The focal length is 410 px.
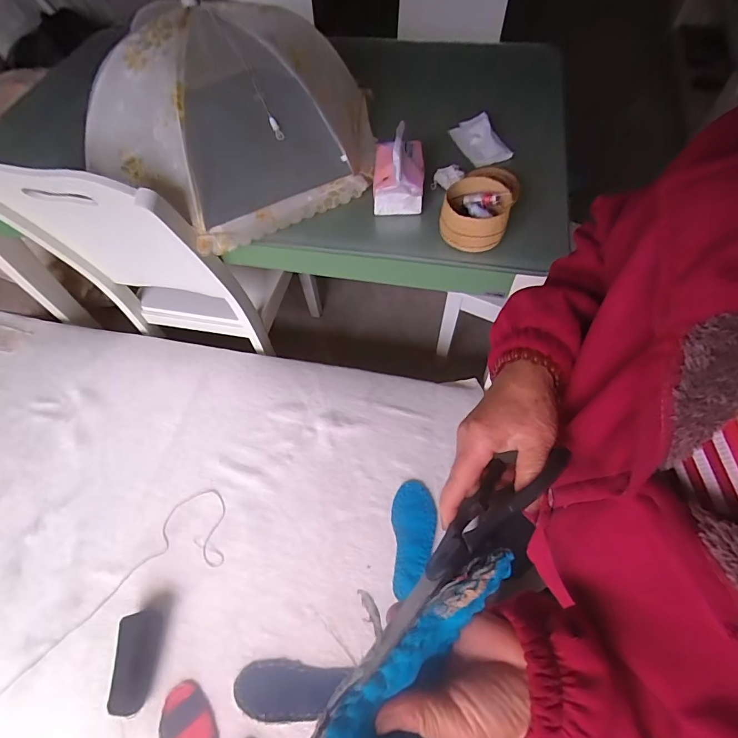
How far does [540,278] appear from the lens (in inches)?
28.02

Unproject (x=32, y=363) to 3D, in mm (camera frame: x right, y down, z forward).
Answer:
(-913, -16, 1126)

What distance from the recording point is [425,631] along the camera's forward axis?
245mm

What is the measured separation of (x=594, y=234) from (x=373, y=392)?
0.664m

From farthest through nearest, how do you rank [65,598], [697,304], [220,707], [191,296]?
[191,296] > [65,598] > [220,707] > [697,304]

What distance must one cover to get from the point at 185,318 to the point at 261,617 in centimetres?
77.0

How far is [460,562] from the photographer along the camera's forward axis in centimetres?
26.9

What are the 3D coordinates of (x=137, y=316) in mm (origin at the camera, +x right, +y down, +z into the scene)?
(-645, -146, 1156)

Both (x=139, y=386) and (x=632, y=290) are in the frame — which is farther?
(x=139, y=386)

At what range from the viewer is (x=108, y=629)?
763 mm

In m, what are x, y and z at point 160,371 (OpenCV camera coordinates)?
(-0.529, 0.006, 1.051)

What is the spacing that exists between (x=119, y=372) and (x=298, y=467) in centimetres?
56.4

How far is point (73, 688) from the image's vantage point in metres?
0.715

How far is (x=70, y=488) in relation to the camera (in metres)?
0.909

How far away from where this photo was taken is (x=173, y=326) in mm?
1177

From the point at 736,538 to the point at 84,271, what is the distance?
1206 mm

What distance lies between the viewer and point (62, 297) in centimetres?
119.6

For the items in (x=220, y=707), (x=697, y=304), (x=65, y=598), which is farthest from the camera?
(x=65, y=598)

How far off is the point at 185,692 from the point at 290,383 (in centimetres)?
62.0

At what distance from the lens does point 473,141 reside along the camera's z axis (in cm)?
88.8

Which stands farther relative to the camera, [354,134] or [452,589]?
[354,134]

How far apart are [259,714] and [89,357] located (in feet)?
3.125

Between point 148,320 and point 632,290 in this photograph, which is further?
point 148,320
